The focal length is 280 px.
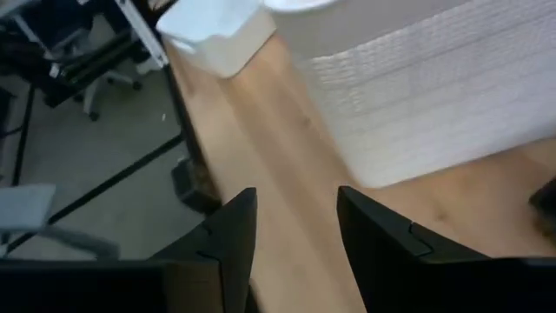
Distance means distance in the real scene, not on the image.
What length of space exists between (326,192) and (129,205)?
1.505 meters

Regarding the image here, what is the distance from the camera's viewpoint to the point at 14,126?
2.475 metres

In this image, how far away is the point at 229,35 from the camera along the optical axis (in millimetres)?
397

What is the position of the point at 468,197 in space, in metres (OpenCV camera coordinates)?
(0.168, 0.037, 0.247)

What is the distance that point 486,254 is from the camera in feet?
0.737

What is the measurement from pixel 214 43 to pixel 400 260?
38.7 cm

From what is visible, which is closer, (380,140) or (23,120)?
(380,140)

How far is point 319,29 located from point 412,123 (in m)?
0.112

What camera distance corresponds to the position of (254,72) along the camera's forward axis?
0.430m

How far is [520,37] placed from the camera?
5.97 inches

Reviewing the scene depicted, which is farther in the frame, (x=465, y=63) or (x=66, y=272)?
(x=465, y=63)

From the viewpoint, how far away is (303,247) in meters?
0.280

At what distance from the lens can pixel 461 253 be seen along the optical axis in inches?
2.40

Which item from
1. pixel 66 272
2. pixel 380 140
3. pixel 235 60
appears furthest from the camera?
pixel 235 60

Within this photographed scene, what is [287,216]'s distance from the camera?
302 millimetres

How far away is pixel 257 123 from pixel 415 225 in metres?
0.317

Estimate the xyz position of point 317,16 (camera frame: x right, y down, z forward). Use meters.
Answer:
(0.017, -0.058, 0.120)
